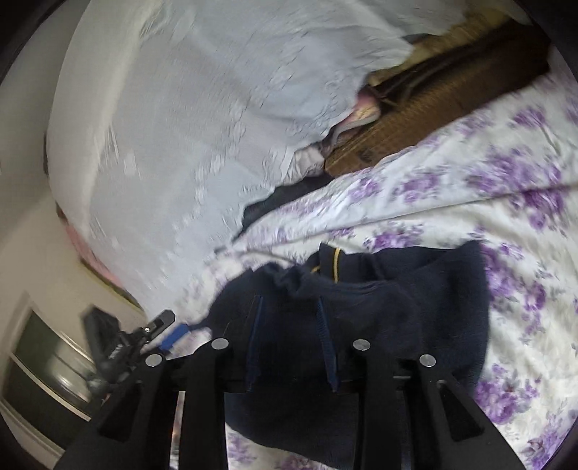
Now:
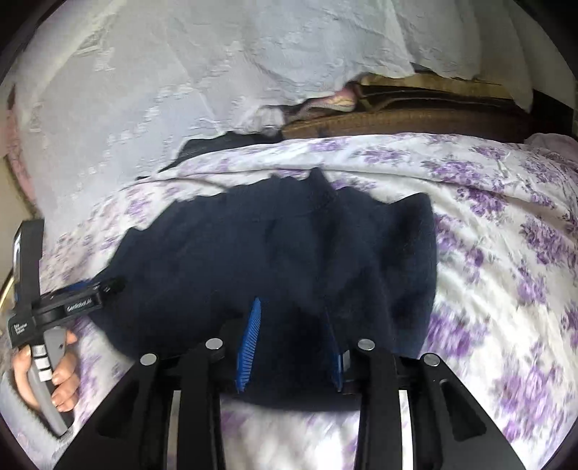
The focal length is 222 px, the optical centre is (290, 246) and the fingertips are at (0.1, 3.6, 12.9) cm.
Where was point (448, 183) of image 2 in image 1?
[498, 196]
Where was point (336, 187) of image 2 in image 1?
[386, 242]
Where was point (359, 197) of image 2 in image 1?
[407, 258]
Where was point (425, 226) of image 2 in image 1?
[476, 285]
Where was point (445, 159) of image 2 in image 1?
[488, 157]
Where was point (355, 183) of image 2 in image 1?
[403, 232]
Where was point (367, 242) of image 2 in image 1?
[417, 318]
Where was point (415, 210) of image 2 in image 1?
[463, 265]
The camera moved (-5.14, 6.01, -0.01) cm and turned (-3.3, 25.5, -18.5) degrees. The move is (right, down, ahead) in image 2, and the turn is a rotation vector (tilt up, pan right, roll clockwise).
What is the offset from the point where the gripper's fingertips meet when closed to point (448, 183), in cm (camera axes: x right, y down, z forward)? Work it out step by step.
In image 1: (498, 196)
Lens distortion: too large to triangulate
Depth by eye: about 17.7 cm
Right of the camera: about 16.0 cm
Down from the camera: about -6.4 cm
From the fingertips = (right, down, depth) - fingertips = (16.0, -6.4, 17.7) - (0.1, 3.6, 12.9) = (15.9, -10.0, 4.8) cm
Is that point where the fingertips would close? no
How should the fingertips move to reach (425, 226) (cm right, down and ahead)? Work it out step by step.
In image 1: (476, 285)
Lens distortion: too large to triangulate
Depth by eye: about 14.3 cm
Right of the camera: about 10.1 cm
Down from the camera: about -1.5 cm
From the fingertips = (right, down, depth) - fingertips = (10.1, -1.5, 14.3) - (0.1, 3.6, 12.9) = (10.0, -5.1, 1.4) cm
Is that point where the fingertips would close? no
